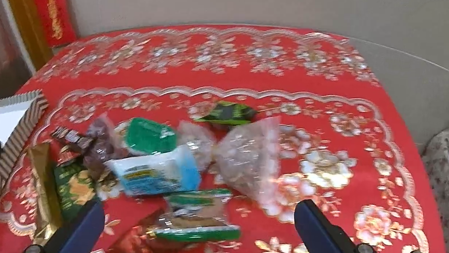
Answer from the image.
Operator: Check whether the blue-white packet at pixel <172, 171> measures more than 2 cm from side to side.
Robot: yes
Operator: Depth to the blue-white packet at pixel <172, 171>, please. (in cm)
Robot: 19.7 cm
